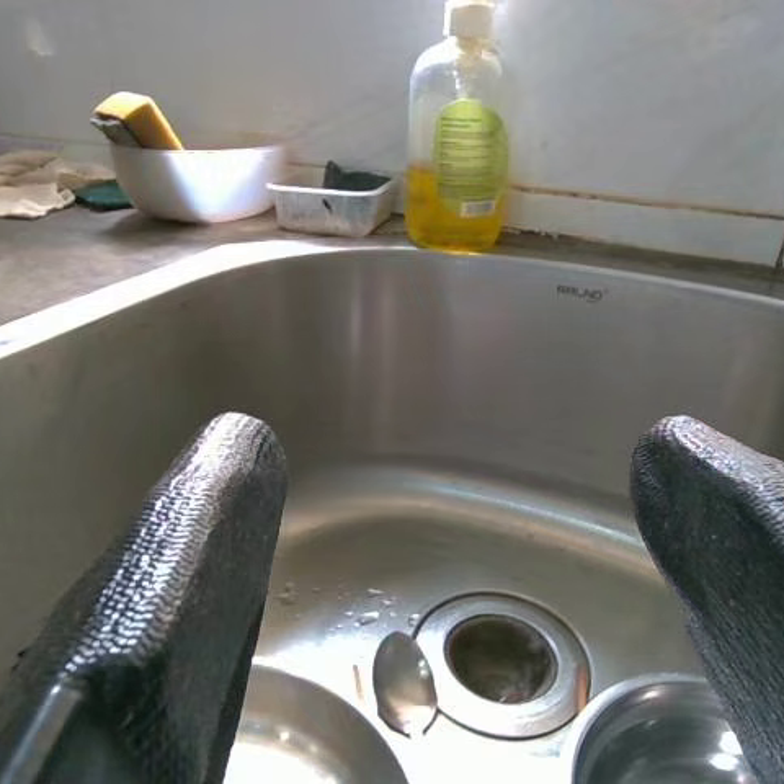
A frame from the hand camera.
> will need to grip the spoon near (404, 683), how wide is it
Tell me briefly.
Measured across, the spoon near (404, 683) comes to 0.034 meters.
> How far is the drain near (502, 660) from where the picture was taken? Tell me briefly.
The estimated depth of the drain near (502, 660) from the camera is 0.405 meters.
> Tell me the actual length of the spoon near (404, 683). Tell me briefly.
Measured end to end, the spoon near (404, 683) is approximately 0.063 meters.
